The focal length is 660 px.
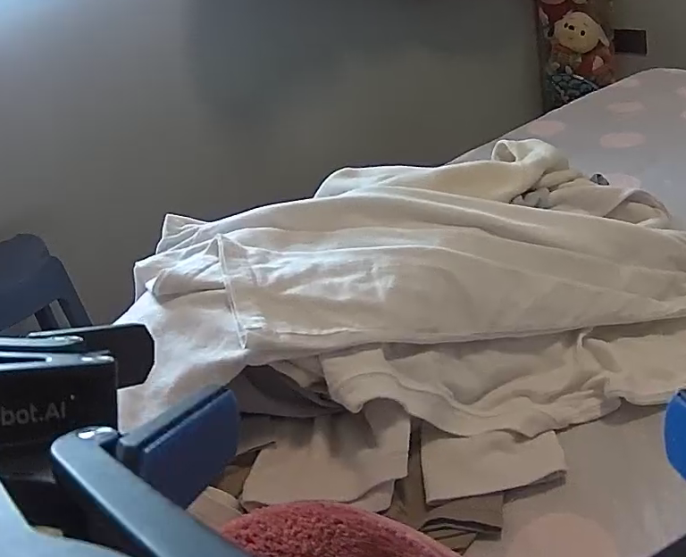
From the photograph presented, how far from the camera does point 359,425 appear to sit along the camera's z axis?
0.46 meters

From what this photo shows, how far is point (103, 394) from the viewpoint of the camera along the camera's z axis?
0.476 ft

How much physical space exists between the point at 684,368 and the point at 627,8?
75.23 inches

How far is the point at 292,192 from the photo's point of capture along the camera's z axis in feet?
5.55

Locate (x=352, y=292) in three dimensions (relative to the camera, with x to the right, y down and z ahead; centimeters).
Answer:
(0.7, 1.0, 47.9)

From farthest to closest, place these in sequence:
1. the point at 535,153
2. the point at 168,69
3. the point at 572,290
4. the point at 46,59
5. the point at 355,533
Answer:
the point at 168,69
the point at 46,59
the point at 535,153
the point at 572,290
the point at 355,533

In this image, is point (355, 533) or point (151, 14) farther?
point (151, 14)

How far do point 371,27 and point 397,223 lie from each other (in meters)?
1.28

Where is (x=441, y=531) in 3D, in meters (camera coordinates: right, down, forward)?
(0.059, 0.164, 0.407)

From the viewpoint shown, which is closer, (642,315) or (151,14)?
(642,315)

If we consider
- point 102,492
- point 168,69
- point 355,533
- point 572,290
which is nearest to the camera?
point 102,492

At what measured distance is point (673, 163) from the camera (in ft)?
2.66

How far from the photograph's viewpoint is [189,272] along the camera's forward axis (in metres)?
0.49

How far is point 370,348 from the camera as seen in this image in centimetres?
45.3

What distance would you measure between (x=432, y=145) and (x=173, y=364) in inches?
62.63

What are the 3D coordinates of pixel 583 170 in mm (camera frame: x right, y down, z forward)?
(320, -144, 846)

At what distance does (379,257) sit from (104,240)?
108.4 cm

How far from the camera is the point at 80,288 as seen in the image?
142.9 cm

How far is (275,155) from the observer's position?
1.63 meters

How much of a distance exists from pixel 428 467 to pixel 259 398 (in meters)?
0.13

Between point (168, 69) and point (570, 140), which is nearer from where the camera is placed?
point (570, 140)

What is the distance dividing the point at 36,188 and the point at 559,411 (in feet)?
3.91

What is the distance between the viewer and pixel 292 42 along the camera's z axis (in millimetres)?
1556
